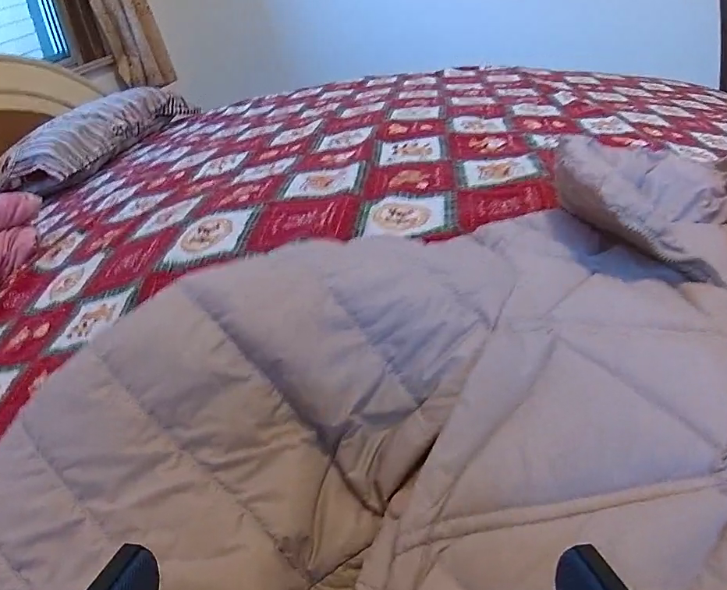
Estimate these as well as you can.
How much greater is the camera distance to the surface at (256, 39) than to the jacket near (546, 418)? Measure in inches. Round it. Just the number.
67
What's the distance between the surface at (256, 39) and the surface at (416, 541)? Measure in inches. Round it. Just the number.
85
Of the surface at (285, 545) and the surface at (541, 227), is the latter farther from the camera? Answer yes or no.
yes
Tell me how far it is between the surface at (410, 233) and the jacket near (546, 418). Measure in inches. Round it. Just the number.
11
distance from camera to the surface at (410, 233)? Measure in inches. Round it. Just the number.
16
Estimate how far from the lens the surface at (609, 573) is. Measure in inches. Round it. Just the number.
3
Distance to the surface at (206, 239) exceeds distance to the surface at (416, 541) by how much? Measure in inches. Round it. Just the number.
12
